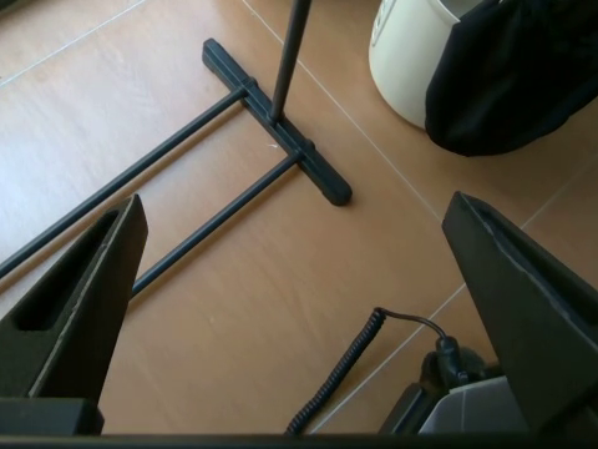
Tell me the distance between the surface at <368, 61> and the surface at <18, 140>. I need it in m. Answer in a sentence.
Taking depth into account, the surface at <368, 61> and the surface at <18, 140> are 0.692 meters apart.
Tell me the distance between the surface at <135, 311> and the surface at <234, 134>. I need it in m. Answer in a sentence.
Taking depth into account, the surface at <135, 311> and the surface at <234, 134> are 0.367 meters apart.
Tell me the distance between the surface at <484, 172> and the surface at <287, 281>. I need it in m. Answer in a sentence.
Taking depth into account, the surface at <484, 172> and the surface at <287, 281> are 0.451 meters apart.
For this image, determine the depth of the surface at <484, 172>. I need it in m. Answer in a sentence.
The distance between the lens and the surface at <484, 172> is 0.835 meters.
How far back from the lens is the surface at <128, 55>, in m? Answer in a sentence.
The surface at <128, 55> is at a depth of 0.769 meters.
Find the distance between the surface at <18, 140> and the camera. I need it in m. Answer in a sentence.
The surface at <18, 140> lies at roughly 0.699 meters from the camera.
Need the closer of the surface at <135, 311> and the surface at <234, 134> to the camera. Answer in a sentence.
Looking at the surface at <135, 311> and the surface at <234, 134>, what sits nearer the lens is the surface at <135, 311>.
